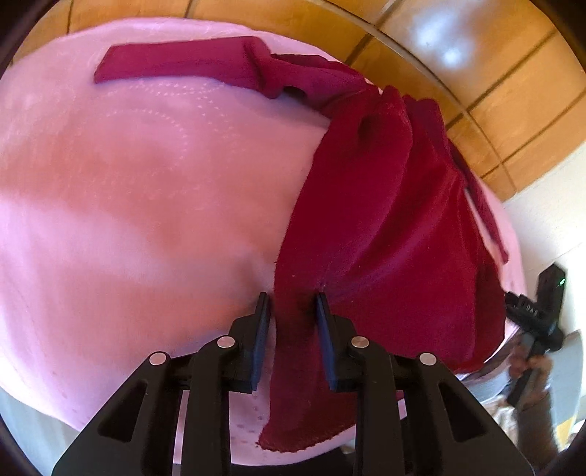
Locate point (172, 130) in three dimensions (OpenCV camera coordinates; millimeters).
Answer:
(-94, -91, 141)

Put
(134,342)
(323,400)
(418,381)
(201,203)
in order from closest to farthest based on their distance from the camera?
(418,381)
(134,342)
(323,400)
(201,203)

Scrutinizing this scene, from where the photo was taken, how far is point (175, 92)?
0.157m

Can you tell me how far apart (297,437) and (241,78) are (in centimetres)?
30.8

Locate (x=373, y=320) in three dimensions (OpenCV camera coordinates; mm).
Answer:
(55, 50, 144)

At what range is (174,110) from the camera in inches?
5.86

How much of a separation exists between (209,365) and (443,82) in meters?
0.710

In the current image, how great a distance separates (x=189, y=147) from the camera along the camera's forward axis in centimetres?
14.2

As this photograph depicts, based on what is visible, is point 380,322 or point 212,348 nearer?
point 212,348

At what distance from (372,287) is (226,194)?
0.391 feet

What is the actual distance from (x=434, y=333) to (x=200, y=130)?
25.9cm

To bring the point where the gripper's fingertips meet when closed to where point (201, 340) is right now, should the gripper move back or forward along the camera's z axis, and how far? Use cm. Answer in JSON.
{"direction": "back", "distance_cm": 2.9}

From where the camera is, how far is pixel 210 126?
0.522 ft

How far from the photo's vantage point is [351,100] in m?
0.216

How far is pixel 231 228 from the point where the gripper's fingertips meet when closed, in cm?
6.0

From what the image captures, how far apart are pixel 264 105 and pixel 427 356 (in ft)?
0.810

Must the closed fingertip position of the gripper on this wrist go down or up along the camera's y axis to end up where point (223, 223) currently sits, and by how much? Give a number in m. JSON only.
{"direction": "up", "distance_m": 0.049}

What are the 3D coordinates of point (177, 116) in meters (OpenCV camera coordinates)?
(-0.096, -0.109, 0.148)

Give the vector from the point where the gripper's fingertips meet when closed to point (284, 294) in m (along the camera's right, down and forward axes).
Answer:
(-0.005, -0.009, -0.011)

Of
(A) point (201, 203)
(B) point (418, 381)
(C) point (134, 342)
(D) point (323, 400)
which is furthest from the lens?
(A) point (201, 203)

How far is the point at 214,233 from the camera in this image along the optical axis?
128 millimetres

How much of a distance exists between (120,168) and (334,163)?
6.38 inches

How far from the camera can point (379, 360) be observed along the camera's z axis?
2.62 inches

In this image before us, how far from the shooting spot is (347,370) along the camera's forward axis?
0.221 feet

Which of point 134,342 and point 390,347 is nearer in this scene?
point 134,342

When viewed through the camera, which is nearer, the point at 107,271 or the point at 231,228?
the point at 107,271

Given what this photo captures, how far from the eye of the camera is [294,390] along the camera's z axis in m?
0.104
